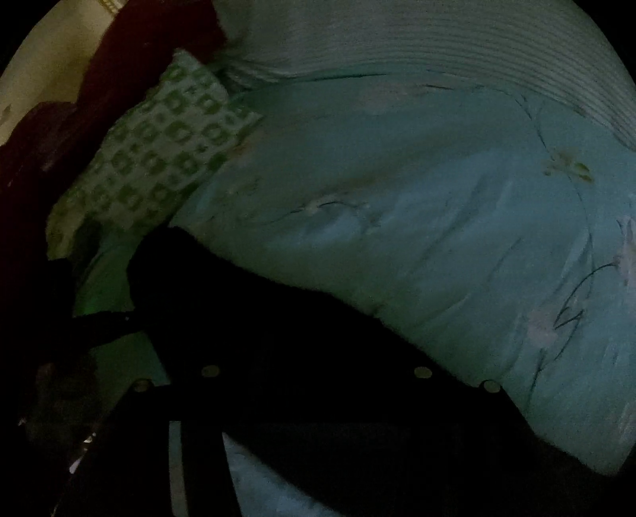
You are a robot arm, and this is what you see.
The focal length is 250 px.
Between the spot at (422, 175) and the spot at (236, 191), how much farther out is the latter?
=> 4.4 inches
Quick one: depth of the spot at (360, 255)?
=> 7.7 inches
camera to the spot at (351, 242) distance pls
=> 8.0 inches
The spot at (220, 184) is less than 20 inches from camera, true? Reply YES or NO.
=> YES
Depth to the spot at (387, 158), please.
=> 8.3 inches
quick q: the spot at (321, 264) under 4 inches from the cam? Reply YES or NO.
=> NO
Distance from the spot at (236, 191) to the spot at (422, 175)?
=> 9.0 inches
